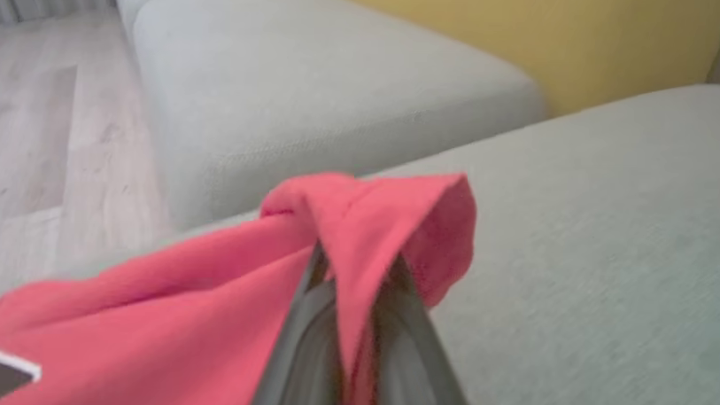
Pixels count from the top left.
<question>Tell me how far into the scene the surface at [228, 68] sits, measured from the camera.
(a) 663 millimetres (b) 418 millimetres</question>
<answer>(a) 663 millimetres</answer>
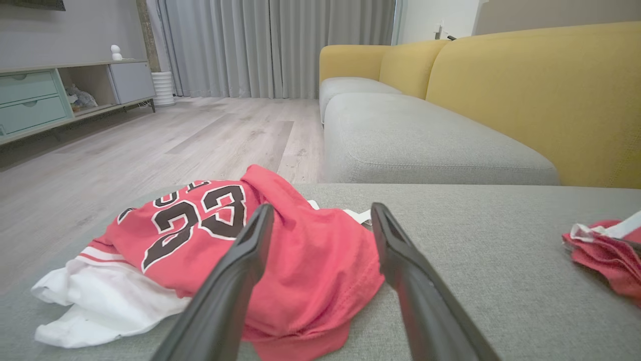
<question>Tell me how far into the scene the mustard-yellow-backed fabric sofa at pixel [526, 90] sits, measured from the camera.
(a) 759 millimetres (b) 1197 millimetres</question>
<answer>(a) 759 millimetres</answer>
